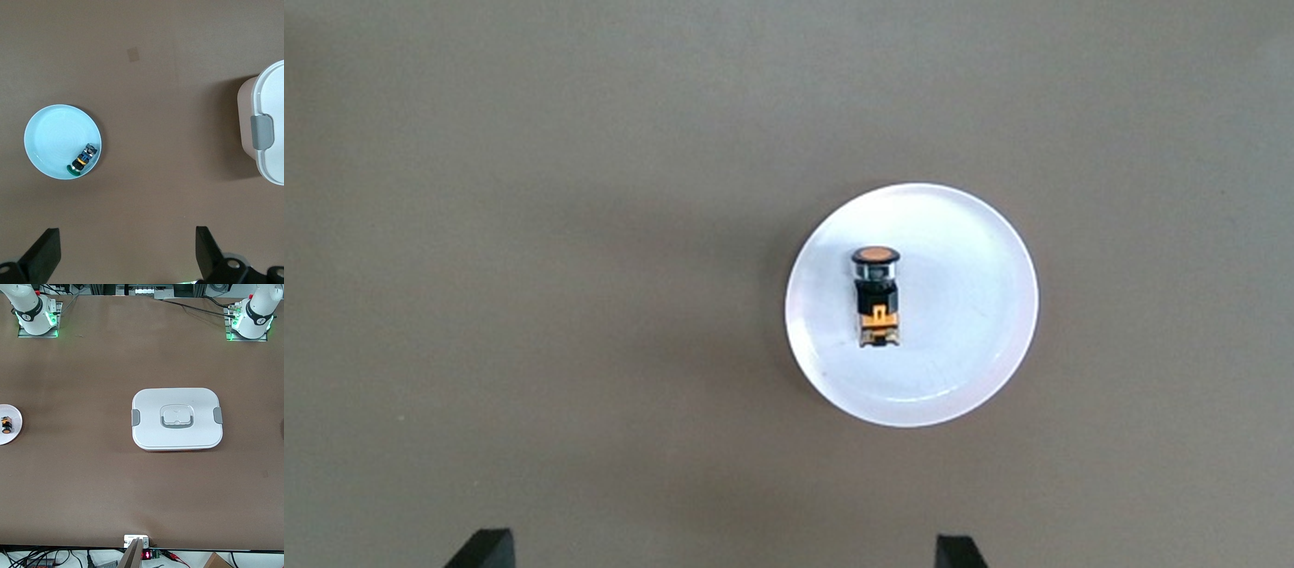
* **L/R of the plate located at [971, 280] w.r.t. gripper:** right
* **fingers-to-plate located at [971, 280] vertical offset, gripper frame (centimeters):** up: 2.5
